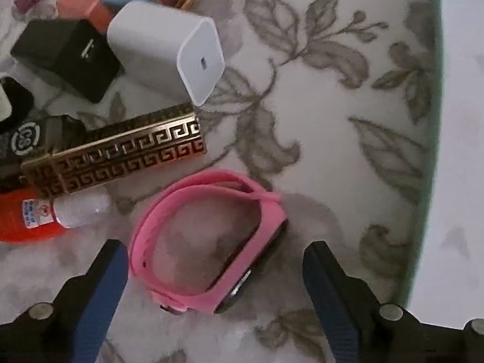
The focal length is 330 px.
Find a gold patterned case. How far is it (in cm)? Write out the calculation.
Pixel: (120, 155)
Opposite edges: (104, 127), (120, 178)
Size in the image = √((120 - 104)² + (178 - 127)²) = 53 px
Real size ≈ 2.3 cm
Distance = focal length · real size / size in the image = 330 · 2.3 / 53 = 14.3 cm
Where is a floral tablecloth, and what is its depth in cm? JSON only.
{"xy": [315, 35], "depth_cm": 15.7}
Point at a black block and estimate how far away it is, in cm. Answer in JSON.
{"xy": [66, 57], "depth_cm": 14.2}
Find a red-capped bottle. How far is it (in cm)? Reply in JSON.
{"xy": [27, 217], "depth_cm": 14.0}
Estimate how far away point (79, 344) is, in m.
0.069
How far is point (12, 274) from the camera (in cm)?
15.2
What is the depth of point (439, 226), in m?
0.114
